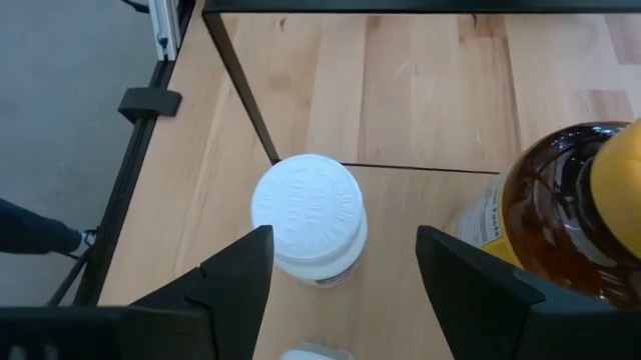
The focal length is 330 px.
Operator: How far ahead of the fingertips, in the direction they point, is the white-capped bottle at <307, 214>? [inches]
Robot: 0.8 in.
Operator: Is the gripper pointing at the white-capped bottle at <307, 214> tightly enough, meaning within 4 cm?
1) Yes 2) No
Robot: 1) Yes
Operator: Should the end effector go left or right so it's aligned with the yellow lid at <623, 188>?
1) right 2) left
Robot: 1) right
